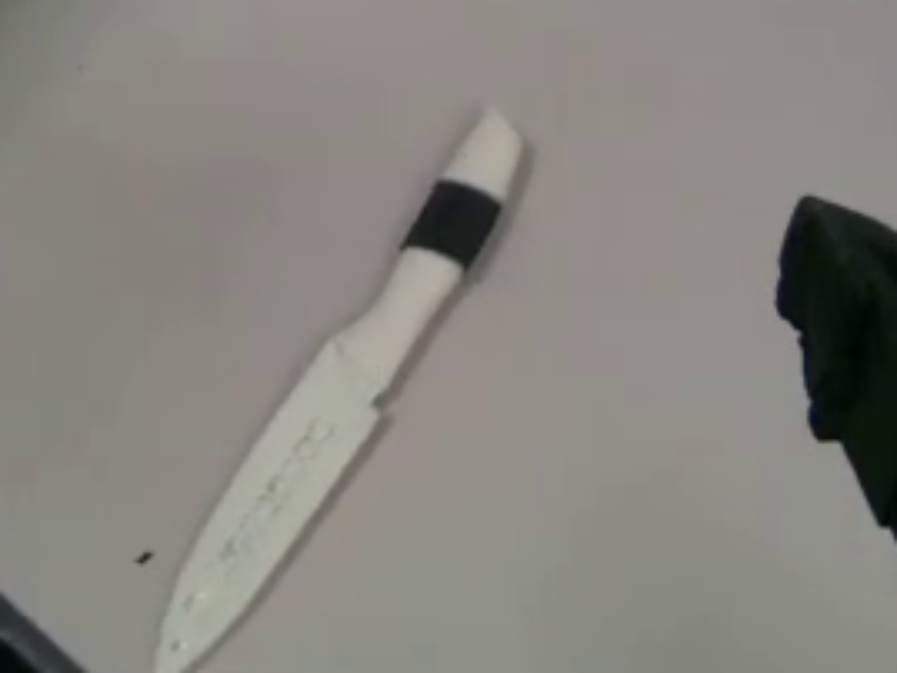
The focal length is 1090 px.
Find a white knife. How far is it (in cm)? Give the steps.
Position in the image: (321, 424)
Endpoints: (154, 670), (519, 137)
Size in pixels = sqrt((519 - 154)**2 + (670 - 137)**2) = 646 px
Real size ~ 20.3 cm
Distance = focal length * real size / size in pixels = 1090 * 20.3 / 646 = 34.3 cm
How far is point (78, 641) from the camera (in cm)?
34.3
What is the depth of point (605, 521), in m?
0.320
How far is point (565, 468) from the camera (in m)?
0.327
